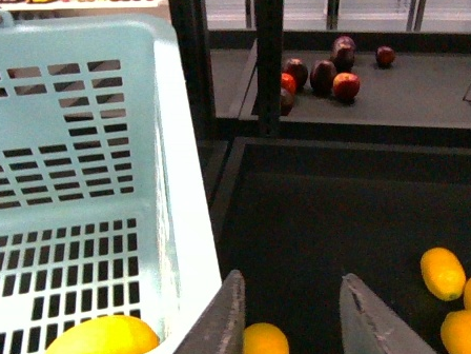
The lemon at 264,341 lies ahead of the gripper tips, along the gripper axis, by 26.1 cm.
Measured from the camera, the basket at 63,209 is 42.5 cm away.
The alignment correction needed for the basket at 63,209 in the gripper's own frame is 20.6 cm left and 15.7 cm down.
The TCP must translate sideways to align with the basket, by 20.6 cm left.
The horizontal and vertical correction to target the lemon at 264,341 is 0.0 cm left and 32.5 cm down.
